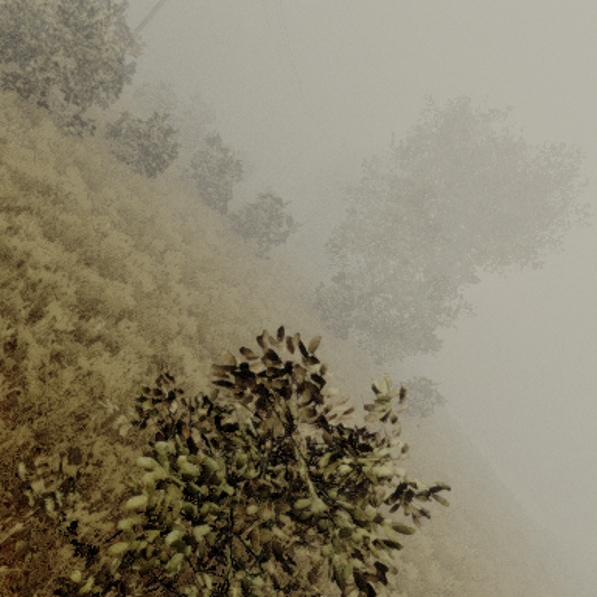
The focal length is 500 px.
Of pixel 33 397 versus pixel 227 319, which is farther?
pixel 227 319

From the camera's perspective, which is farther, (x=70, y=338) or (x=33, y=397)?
(x=70, y=338)

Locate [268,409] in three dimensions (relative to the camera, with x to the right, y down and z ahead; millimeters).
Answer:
(-217, 775, 3353)

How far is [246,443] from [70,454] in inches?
90.0

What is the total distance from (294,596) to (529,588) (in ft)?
55.7

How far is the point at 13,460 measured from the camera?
388 cm

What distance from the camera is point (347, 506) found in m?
3.23

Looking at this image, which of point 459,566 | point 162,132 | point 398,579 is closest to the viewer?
point 398,579

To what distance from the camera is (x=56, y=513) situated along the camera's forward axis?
11.8 ft

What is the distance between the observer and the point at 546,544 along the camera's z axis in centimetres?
3037

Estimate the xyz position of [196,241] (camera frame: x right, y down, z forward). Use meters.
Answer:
(-3.05, -1.61, 14.73)

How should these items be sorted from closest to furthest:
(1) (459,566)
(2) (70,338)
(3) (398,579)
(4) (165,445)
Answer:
(4) (165,445) < (2) (70,338) < (3) (398,579) < (1) (459,566)

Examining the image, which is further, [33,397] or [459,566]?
[459,566]

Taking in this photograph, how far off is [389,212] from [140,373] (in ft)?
64.1

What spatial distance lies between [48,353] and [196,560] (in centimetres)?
296

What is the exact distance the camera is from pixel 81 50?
12478mm

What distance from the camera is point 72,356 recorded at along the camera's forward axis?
5719 millimetres

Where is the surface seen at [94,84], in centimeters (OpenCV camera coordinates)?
(-526, -537, 1295)

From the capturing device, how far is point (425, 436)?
77.6 ft

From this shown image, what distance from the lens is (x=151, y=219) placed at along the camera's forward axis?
1418 centimetres
